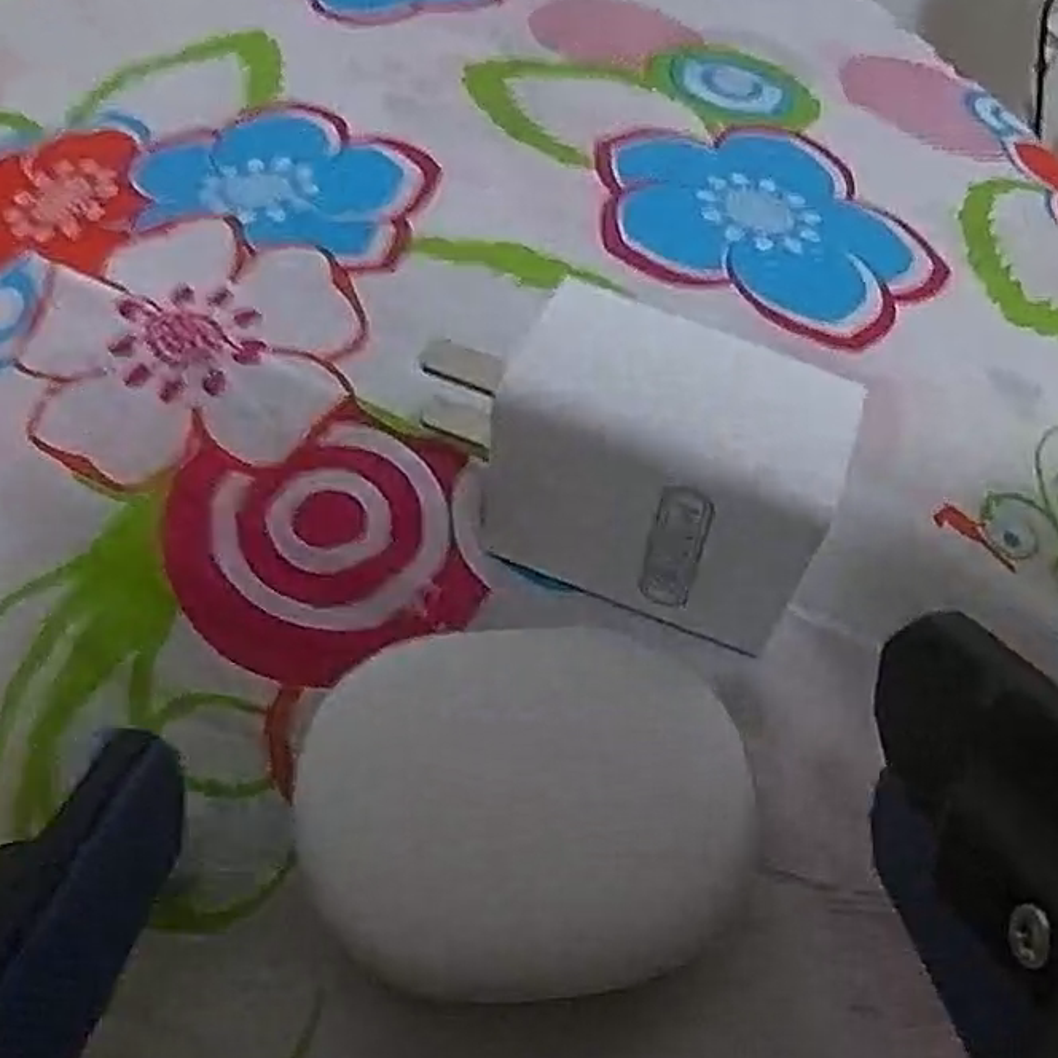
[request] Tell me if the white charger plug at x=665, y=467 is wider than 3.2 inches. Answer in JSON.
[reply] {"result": false}
